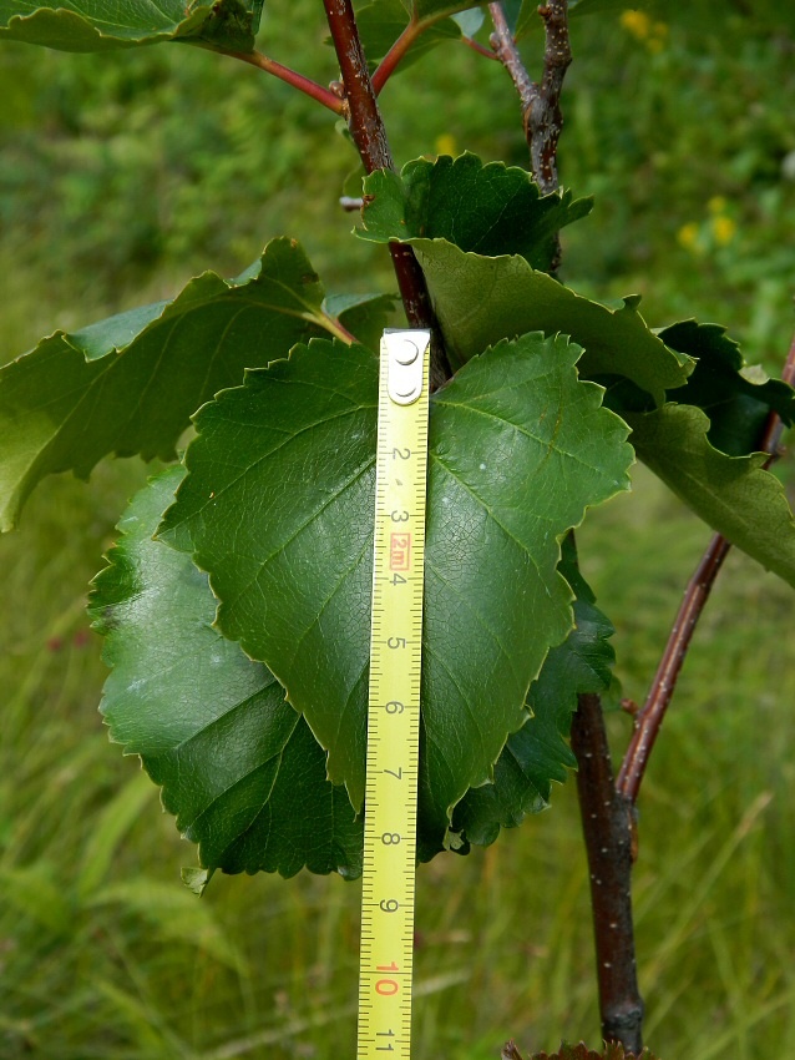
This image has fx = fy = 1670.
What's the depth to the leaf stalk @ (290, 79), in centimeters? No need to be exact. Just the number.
27

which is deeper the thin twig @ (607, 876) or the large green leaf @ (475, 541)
thin twig

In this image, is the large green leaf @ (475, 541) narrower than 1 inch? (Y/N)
N

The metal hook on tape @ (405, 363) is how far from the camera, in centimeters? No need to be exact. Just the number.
26

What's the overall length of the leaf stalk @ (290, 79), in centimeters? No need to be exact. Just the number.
2

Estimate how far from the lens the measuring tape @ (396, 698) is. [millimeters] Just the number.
257

